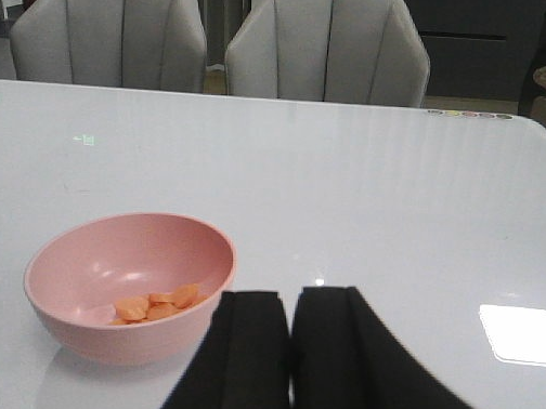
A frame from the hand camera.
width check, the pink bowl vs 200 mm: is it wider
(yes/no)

no

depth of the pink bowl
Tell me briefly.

Estimated at 411 mm.

